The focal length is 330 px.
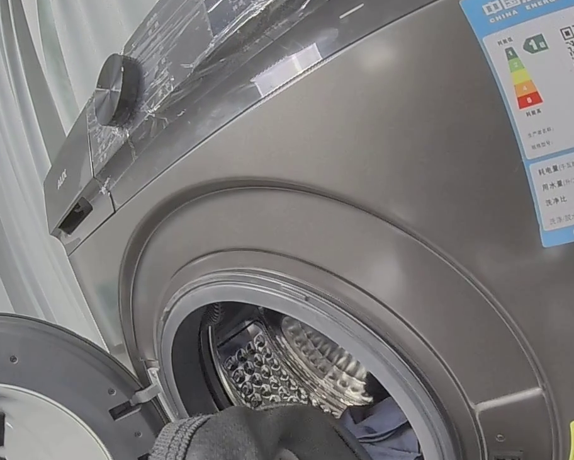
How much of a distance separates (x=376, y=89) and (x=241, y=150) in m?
0.09

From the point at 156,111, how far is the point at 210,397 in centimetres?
35.2

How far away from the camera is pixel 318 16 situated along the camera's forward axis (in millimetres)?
148

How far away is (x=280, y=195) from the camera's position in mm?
202

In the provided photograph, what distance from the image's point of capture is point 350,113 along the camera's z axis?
0.15m

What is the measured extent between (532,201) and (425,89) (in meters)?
0.07

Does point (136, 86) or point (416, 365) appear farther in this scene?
point (136, 86)

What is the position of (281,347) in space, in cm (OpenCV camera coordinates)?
(-1.0, 23.6, 63.3)

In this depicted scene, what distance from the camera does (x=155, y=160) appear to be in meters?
0.24

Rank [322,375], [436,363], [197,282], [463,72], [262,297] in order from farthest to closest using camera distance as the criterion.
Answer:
[322,375] > [197,282] > [262,297] > [436,363] > [463,72]

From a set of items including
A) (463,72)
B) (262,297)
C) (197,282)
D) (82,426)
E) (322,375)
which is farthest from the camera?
(322,375)

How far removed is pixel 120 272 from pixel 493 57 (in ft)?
1.16

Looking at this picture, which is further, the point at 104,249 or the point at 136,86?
the point at 104,249

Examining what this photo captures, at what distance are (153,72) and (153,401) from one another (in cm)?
38.0

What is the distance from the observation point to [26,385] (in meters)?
0.29

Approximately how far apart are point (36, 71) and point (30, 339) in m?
1.53

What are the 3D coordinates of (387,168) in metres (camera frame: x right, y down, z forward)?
(0.047, -0.030, 0.153)

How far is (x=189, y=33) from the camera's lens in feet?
0.61

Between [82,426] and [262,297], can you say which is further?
[82,426]

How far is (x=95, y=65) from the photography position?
108.3cm

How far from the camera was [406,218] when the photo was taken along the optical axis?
156mm

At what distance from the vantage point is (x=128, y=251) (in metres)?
0.30

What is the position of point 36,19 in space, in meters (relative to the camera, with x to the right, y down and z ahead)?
(-1.107, -1.024, 1.128)
